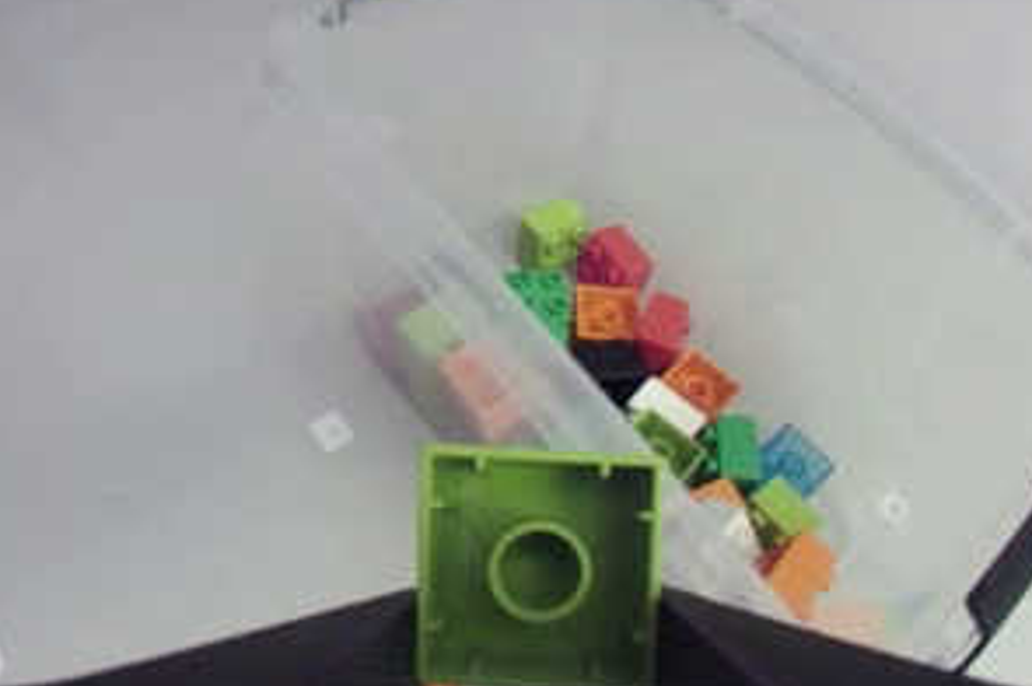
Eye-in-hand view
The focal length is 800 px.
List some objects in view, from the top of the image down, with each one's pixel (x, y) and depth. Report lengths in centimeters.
- red toy block: [613, 257]; 39.2 cm
- red toy block: [599, 313]; 38.6 cm
- red toy block: [662, 327]; 37.3 cm
- red toy block: [694, 376]; 37.9 cm
- red toy block: [491, 414]; 27.6 cm
- blue toy block: [788, 456]; 35.5 cm
- orange toy block: [802, 568]; 28.0 cm

